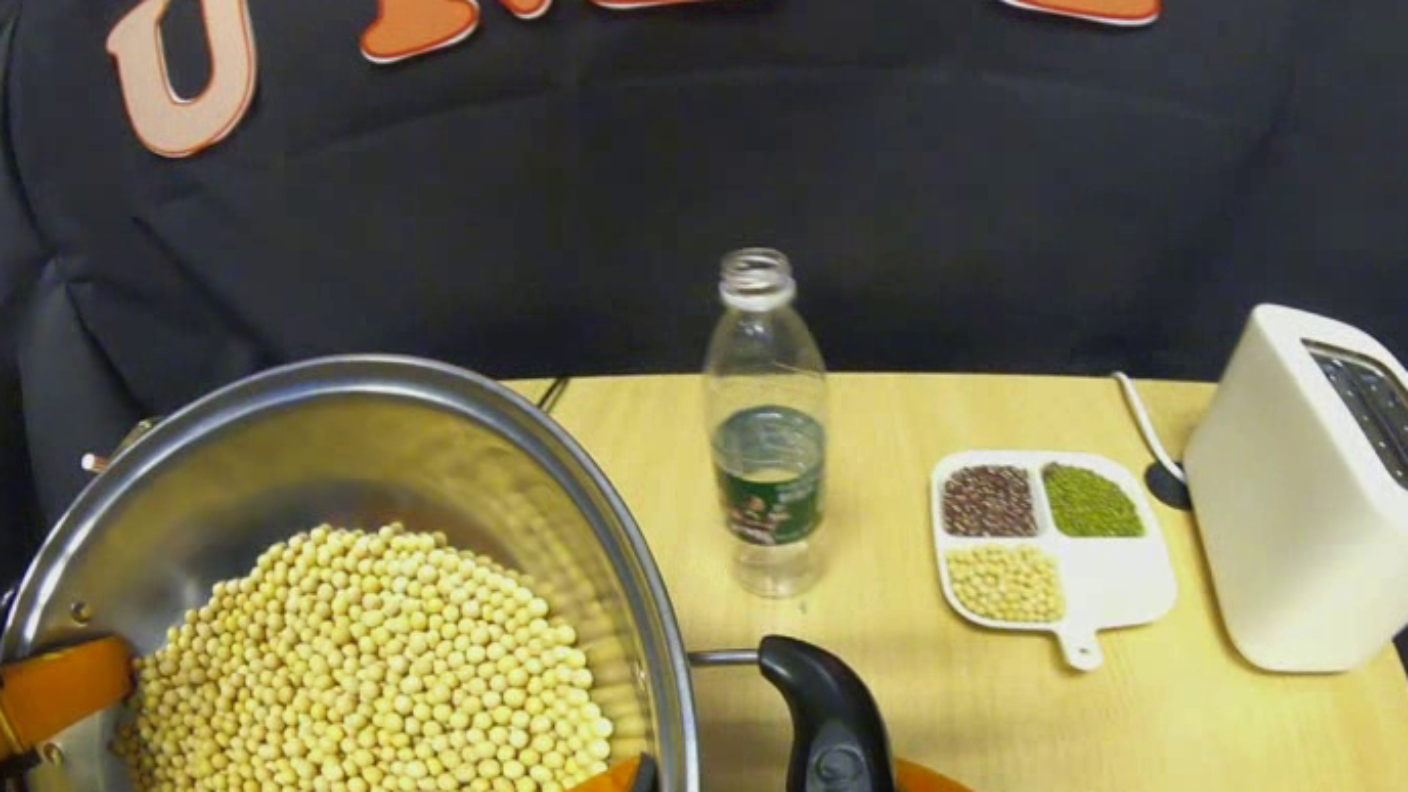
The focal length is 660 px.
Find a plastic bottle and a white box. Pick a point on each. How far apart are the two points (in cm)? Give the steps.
Plastic bottle: at (766, 363), depth ≈ 26.5 cm
White box: at (1276, 490), depth ≈ 27.0 cm
Offset across the image ≈ 28.4 cm
Depth offset = 27.0 − 26.5 = 0.5 cm
Distance = √(offset across the image² + depth offset²) = √(28.4² + 0.5²) = 28.4 cm
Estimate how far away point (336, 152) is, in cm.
43.9
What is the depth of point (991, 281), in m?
0.527
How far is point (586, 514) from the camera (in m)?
0.154
